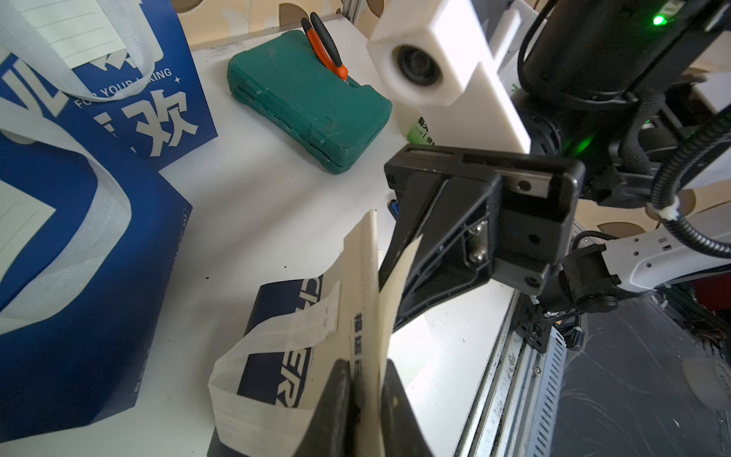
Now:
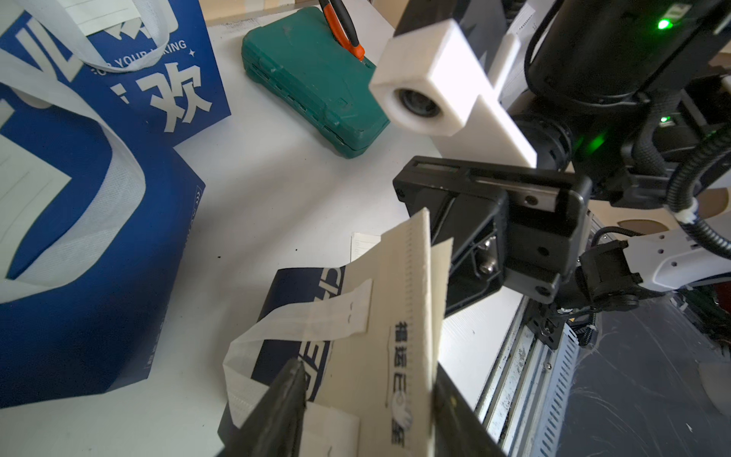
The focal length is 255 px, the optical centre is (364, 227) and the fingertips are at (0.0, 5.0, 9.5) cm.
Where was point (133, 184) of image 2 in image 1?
[119, 212]
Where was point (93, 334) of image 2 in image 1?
[78, 365]
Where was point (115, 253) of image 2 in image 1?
[100, 282]
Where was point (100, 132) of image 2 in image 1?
[85, 163]
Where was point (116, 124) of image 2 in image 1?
[101, 154]
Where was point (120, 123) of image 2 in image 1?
[105, 152]
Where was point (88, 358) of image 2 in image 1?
[72, 391]
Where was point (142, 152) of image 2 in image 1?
[128, 179]
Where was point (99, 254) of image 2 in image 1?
[85, 284]
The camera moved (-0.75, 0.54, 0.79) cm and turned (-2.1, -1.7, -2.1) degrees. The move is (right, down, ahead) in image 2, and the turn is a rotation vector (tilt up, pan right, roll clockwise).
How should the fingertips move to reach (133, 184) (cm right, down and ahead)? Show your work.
Same point in image 1: (119, 212)
Lens distortion: small, but non-square pixels can throw off triangulation
Estimated depth ≈ 19.7 cm
Right of the camera ≈ -17.9 cm
Down from the camera ≈ -3.1 cm
From the fingertips = (right, down, depth) - fingertips = (-17.9, -3.1, 19.7) - (0.0, 5.0, 9.5) = (-17.9, -8.1, 10.2) cm
Between the fingers? no
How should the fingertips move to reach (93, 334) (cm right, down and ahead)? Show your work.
Same point in image 1: (78, 365)
Lens distortion: small
Corrected for the turn = (78, 365) rotated by (2.1, 1.7, 2.1) degrees = (95, 339)
Parallax in y = 339 - 334 = 5 px, too small to triangulate
Estimated depth ≈ 17.1 cm
Right of the camera ≈ -18.2 cm
Down from the camera ≈ 6.7 cm
From the fingertips = (right, down, depth) - fingertips = (-18.2, 6.7, 17.1) - (0.0, 5.0, 9.5) = (-18.2, 1.7, 7.6) cm
Between the fingers? no
